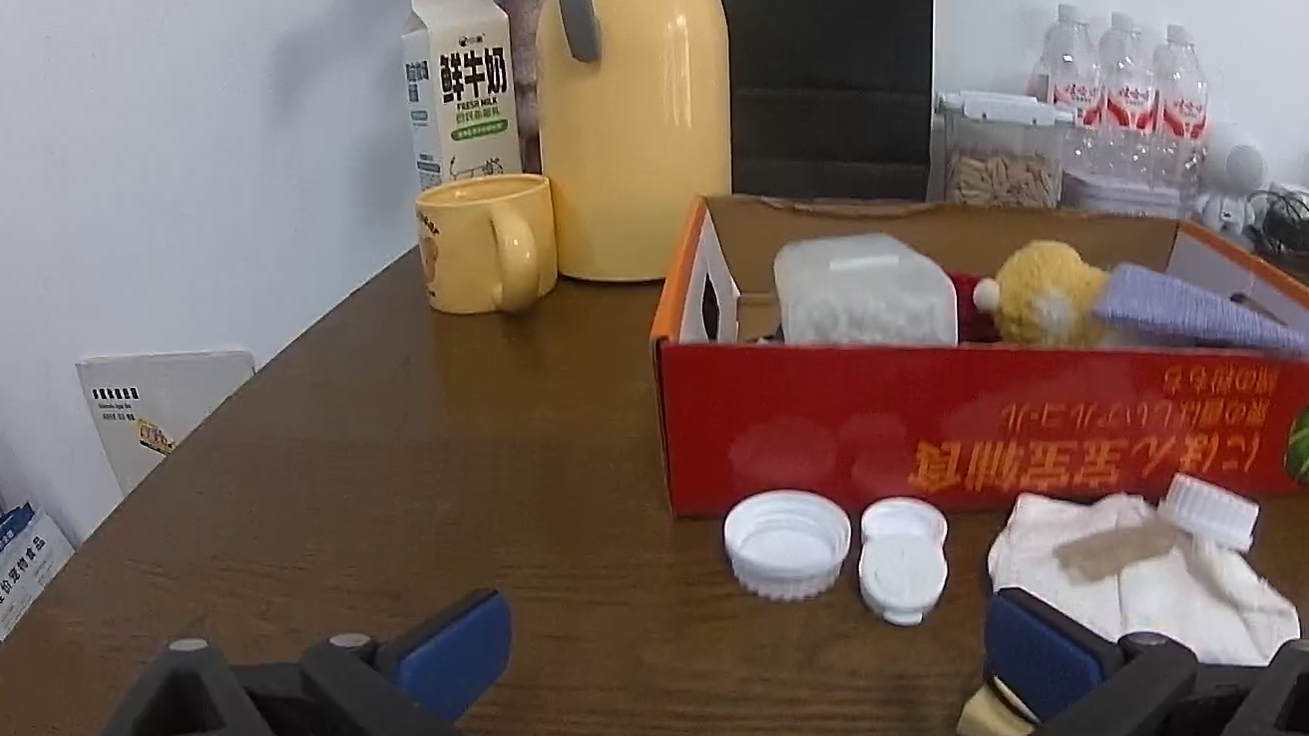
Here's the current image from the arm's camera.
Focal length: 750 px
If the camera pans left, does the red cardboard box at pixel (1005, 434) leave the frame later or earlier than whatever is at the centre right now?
earlier
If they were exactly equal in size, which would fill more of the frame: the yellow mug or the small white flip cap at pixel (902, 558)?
the small white flip cap
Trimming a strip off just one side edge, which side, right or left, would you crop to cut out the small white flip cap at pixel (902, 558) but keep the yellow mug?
right
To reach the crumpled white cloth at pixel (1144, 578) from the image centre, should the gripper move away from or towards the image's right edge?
towards
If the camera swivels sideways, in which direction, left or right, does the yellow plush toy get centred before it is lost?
right
